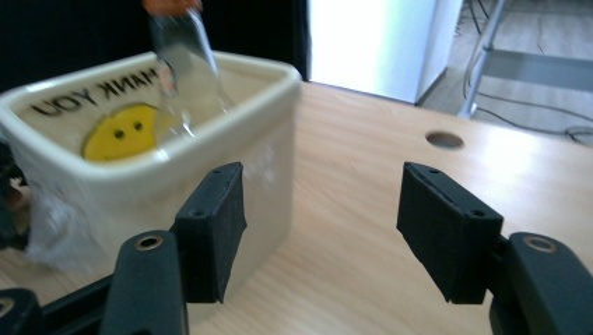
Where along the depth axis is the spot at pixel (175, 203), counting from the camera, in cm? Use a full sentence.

Relative to the camera, the spot at pixel (175, 203) sits at a depth of 15.6 centimetres.

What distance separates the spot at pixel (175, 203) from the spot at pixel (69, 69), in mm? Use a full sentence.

A string stretched from the spot at pixel (175, 203) to the spot at pixel (69, 69) would measure 1296 millimetres.

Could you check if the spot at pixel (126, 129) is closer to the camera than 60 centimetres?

yes

